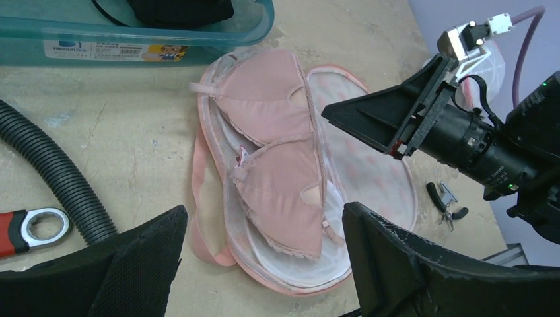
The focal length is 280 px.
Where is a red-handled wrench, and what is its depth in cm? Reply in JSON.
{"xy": [18, 240], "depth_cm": 21.5}
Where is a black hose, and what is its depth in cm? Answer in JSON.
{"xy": [22, 135], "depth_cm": 23.4}
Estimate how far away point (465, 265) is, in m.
0.070
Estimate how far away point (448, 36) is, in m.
0.293
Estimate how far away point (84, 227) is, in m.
0.231
